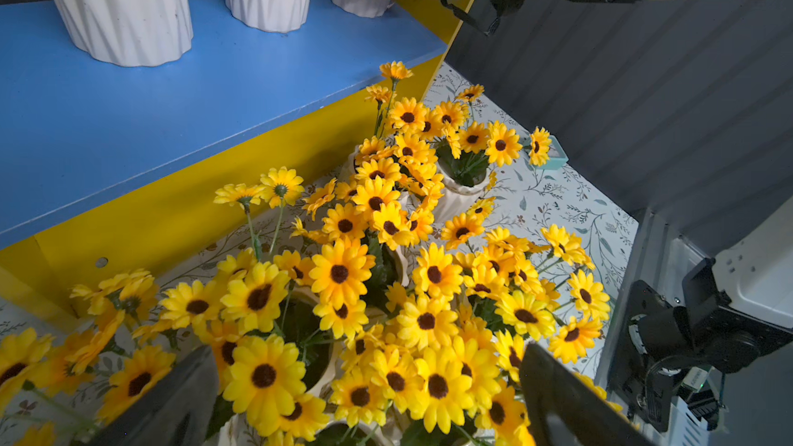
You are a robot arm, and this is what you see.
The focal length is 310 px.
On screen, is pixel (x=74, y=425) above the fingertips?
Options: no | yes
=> no
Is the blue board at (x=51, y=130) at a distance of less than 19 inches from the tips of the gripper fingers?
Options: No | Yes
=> Yes
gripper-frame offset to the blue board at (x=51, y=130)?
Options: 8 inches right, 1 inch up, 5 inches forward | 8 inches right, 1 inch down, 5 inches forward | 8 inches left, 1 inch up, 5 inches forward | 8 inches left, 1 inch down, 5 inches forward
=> 8 inches left, 1 inch up, 5 inches forward
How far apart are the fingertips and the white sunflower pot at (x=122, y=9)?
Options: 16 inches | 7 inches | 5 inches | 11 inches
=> 11 inches
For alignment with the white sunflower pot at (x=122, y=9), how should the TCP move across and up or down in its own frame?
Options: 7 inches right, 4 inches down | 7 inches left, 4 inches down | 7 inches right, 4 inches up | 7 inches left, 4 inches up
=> 7 inches left, 4 inches up
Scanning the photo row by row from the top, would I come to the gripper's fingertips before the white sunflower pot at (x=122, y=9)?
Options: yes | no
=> no
